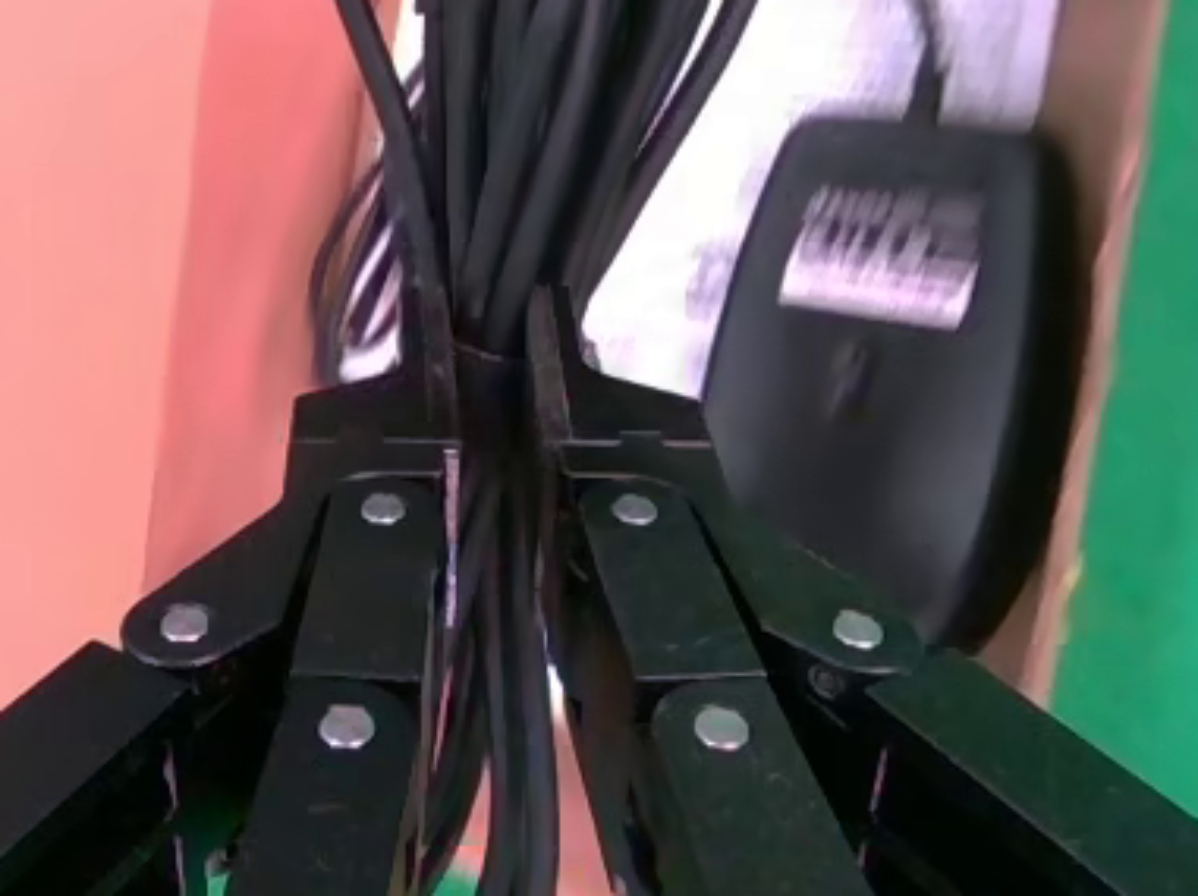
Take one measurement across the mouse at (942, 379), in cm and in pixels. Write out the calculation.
Actual size: about 5.8 cm
Edge pixels: (718, 331), (1071, 407)
Size in pixels = sqrt((1071 - 718)^2 + (407 - 331)^2) = 361 px
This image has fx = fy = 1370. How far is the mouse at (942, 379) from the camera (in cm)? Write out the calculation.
Distance from the camera = focal length * actual size / size in pixels = 1370 * 5.8 / 361 = 22.0 cm
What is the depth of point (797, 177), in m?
0.241
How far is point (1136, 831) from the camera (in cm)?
8.7
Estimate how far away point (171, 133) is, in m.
0.296
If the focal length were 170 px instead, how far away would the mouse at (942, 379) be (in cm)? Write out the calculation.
Distance from the camera = focal length * actual size / size in pixels = 170 * 5.8 / 361 = 2.7 cm
